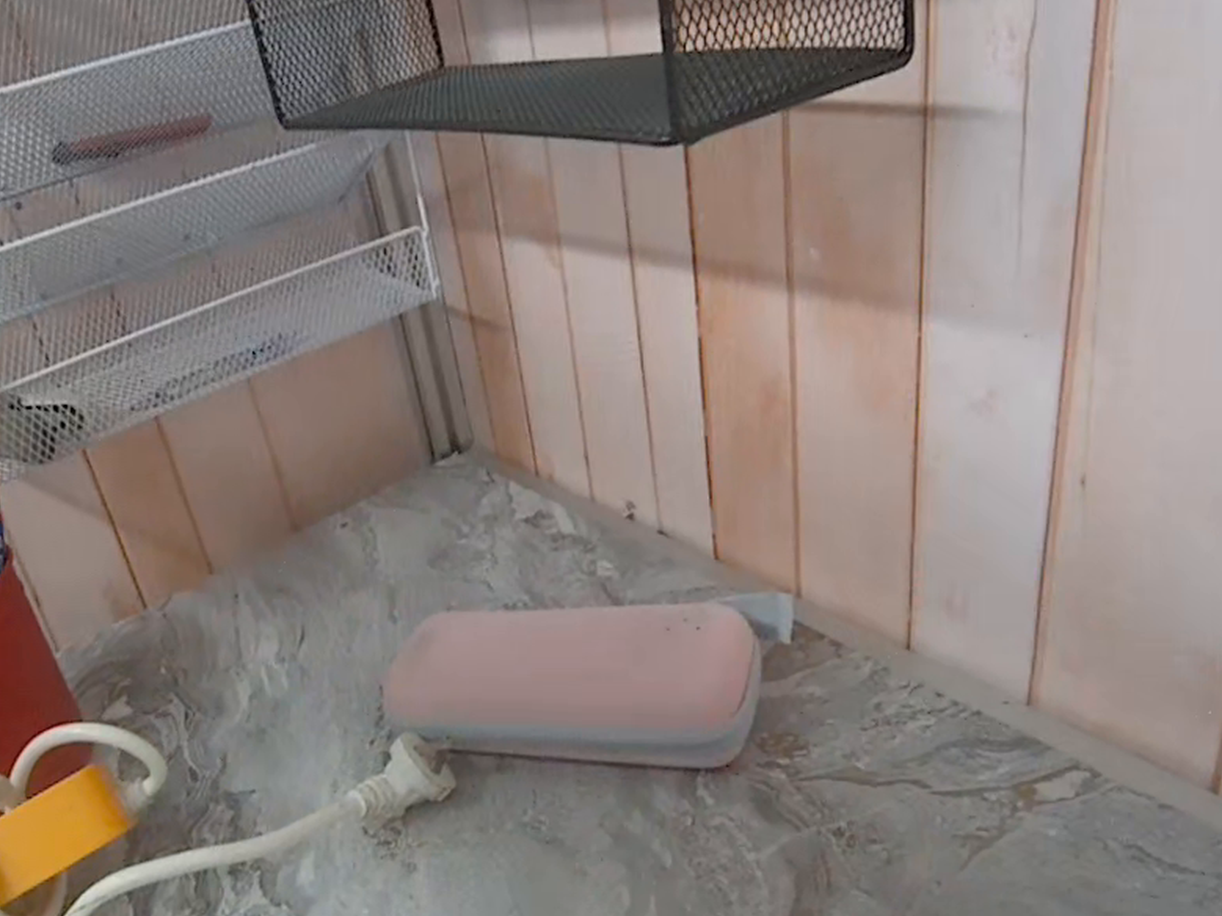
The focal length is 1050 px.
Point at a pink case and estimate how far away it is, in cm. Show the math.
Location: (579, 681)
Edges: (385, 686), (758, 686)
Apparent size = 758 − 385 = 373 px
True size ≈ 17.2 cm
Depth = focal length × true size ÷ apparent size = 1050 × 17.2 ÷ 373 = 48.4 cm
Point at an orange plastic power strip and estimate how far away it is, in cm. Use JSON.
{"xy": [66, 825], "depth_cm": 43.8}
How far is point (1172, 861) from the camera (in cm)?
37.0
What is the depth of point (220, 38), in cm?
66.3
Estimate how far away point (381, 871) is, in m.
0.457
